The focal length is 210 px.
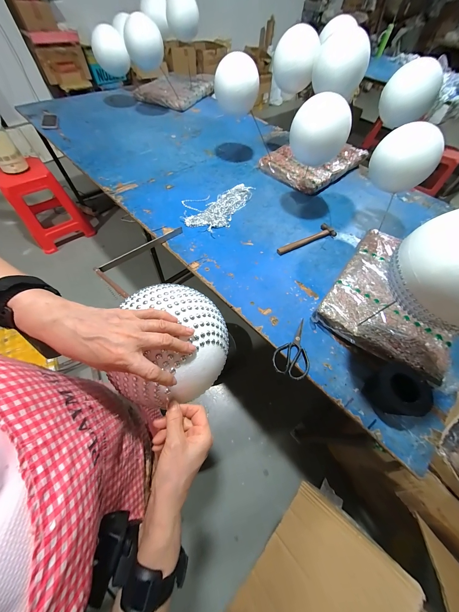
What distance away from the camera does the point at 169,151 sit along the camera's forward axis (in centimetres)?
122.1

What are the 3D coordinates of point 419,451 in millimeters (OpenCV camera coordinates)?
(452, 347, 507)

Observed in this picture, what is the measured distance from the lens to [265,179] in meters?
1.130

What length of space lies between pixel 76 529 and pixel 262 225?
0.951 m

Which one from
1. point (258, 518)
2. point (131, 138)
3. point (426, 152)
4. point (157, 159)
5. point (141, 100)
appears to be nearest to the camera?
point (426, 152)

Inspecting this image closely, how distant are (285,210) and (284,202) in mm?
66

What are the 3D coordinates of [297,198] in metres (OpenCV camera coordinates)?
(0.341, -0.536, 1.066)

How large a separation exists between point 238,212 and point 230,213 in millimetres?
42

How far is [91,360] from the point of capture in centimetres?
22.5

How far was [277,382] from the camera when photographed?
3.972 ft

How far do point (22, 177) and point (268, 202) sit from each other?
1.709 meters

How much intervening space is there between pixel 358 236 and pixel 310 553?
3.576 ft

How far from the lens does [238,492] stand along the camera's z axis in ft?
3.450

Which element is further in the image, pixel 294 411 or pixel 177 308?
pixel 294 411

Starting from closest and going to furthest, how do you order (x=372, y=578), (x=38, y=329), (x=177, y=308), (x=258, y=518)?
1. (x=38, y=329)
2. (x=177, y=308)
3. (x=372, y=578)
4. (x=258, y=518)

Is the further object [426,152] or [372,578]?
[426,152]

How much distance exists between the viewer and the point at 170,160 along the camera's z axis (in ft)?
3.796

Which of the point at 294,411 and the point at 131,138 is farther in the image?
the point at 131,138

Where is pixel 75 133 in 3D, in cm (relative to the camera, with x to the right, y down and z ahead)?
(-95.1, -106.2, 131.2)

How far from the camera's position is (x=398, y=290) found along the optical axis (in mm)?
377

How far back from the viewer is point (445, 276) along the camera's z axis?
0.310m

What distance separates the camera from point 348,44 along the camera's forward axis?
792mm

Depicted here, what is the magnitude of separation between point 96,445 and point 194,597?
1.200 metres
